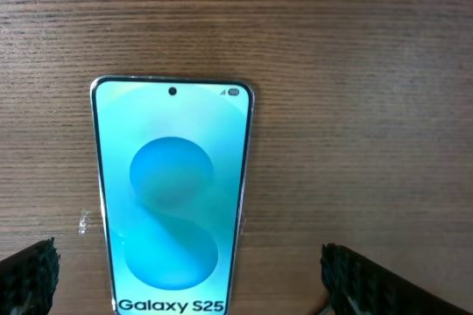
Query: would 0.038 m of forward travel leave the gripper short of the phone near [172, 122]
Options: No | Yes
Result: Yes
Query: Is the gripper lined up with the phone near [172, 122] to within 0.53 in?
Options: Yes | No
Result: No
